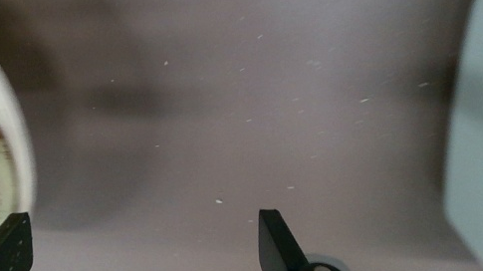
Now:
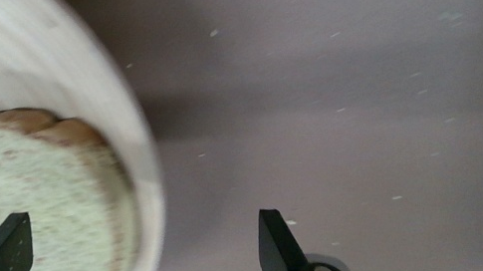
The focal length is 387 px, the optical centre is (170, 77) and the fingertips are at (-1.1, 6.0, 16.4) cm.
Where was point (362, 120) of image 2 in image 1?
[263, 128]
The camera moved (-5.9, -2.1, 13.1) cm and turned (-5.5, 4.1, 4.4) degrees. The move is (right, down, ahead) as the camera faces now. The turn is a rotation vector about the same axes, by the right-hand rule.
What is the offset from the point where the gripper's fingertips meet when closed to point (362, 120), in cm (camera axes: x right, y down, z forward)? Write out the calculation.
In image 1: (263, 128)
Lens distortion: small
Without the rotation = (263, 128) rotated by (5.5, -4.1, -4.4) degrees = (236, 84)
Parallax in x = 236 − 362 = -126 px
Pixels from centre = 236 − 170 = 66 px
Depth = (focal length × move right − pixels from centre × move ahead) / parallax = (387 × (-5.9) − 66 × 13.1) / (-126) = (-2283.3 − 864.6) / (-126) = -3147.9 / (-126) = 25.0 cm
Right of the camera ≈ 12.6 cm
Down from the camera ≈ 2.8 cm
Offset = (right, down, depth) − fingertips = (12.6, 2.8, 25.0) − (-1.1, 6.0, 16.4) = (13.7, -3.2, 8.6) cm
Would the fingertips close on that exact spot? no
